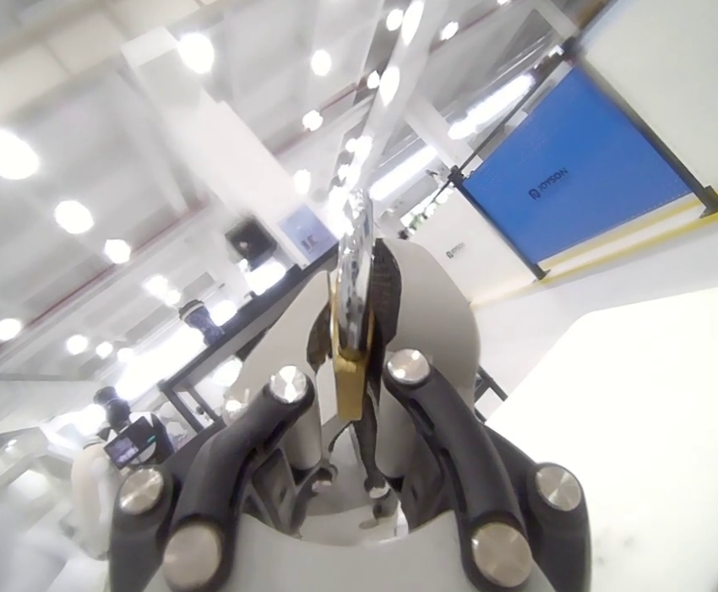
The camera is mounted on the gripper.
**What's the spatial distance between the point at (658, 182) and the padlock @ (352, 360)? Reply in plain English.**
About 2.83 meters.

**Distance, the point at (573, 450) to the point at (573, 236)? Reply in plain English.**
Around 2.95 meters.

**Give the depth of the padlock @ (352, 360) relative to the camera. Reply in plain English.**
Roughly 0.12 meters from the viewpoint.

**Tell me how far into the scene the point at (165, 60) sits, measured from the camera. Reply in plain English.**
About 2.69 meters.

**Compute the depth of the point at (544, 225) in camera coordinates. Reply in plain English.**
It's 3.14 meters away.

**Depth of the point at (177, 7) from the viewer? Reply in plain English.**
It's 2.67 meters away.

